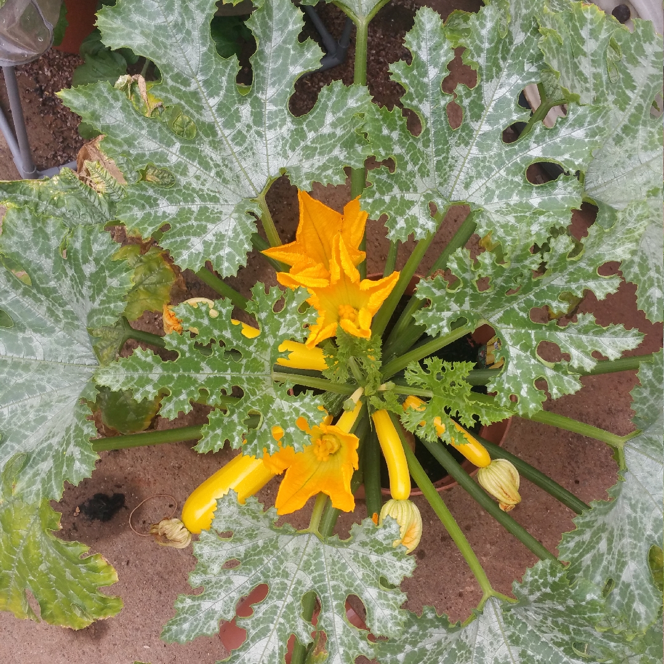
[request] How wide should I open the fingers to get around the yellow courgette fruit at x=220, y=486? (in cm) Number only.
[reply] 4.7
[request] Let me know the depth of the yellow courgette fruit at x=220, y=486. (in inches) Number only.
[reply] 44.1
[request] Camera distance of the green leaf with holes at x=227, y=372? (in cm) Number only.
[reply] 96.5
